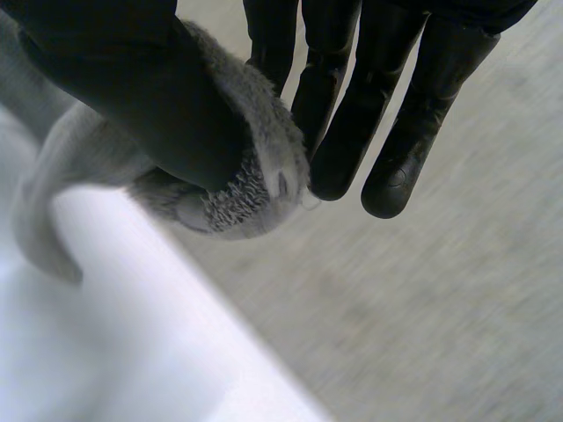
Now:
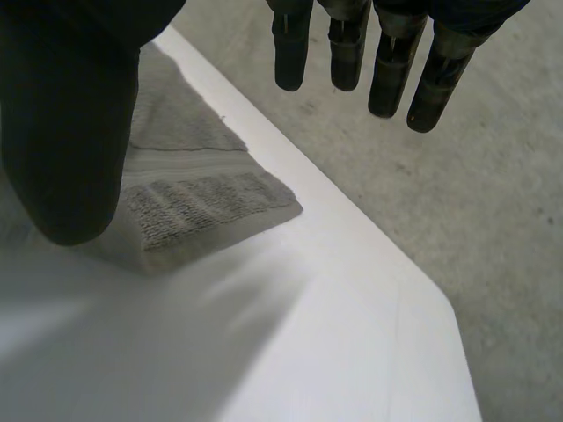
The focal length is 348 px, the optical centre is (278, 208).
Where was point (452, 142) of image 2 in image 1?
[379, 335]
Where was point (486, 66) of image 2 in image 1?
[409, 259]
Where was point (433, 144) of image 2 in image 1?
[358, 335]
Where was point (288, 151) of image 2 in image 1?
[196, 338]
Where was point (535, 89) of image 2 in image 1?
[457, 288]
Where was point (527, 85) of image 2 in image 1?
[450, 284]
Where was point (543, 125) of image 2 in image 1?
[468, 326]
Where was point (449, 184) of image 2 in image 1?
[377, 381]
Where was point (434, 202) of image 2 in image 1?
[361, 401]
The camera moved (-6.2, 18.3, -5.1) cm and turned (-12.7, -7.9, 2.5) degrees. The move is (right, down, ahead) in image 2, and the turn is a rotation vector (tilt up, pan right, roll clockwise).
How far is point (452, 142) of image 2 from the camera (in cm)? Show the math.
Match in image 1: (379, 335)
Lens distortion: small
Without the rotation = (379, 335) rotated by (12.7, 7.9, -2.5) degrees = (430, 252)
Shift in y = 252 - 142 = 110 px
Pixels from centre = 252 - 208 = 44 px
Depth = (focal length · move down - pixels from centre · move ahead) / shift = (348 · 18.3 - 44 · (-5.1)) / 110 = (6368.4 - (-224.4)) / 110 = 6592.8 / 110 = 59.9 cm
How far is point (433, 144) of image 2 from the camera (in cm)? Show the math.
Match in image 1: (358, 335)
Lens distortion: small
Without the rotation = (358, 335) rotated by (12.7, 7.9, -2.5) degrees = (409, 252)
Shift in y = 252 - 144 = 108 px
Pixels from centre = 252 - 208 = 44 px
Depth = (focal length · move down - pixels from centre · move ahead) / shift = (348 · 18.3 - 44 · (-5.1)) / 108 = (6368.4 - (-224.4)) / 108 = 6592.8 / 108 = 61.0 cm
